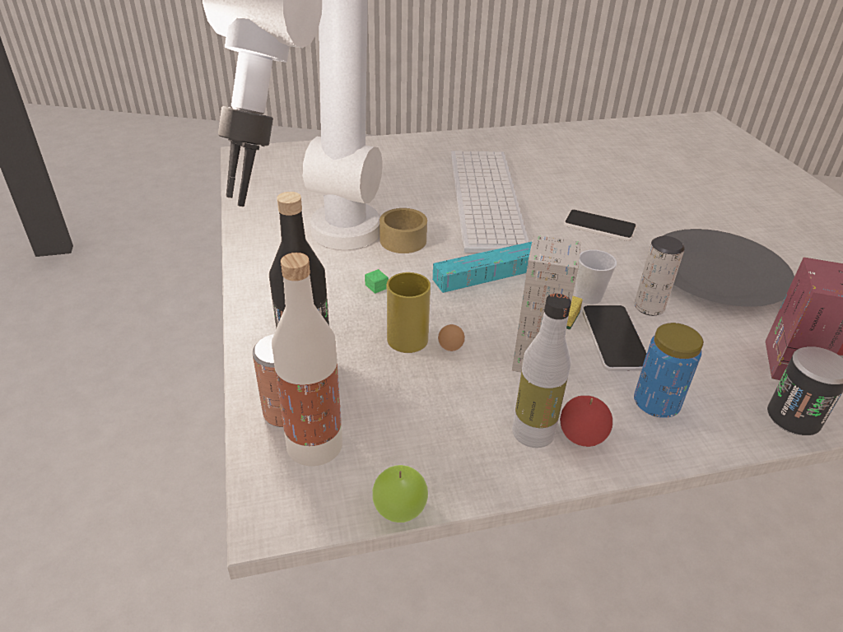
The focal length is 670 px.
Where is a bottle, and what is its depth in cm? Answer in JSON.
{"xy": [543, 377], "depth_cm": 84.1}
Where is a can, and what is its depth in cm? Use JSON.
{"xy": [659, 275], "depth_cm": 110.6}
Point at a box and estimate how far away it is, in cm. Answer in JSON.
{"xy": [808, 314], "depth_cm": 96.2}
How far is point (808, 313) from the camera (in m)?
0.961
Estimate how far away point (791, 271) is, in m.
1.242
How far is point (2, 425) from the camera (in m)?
2.105
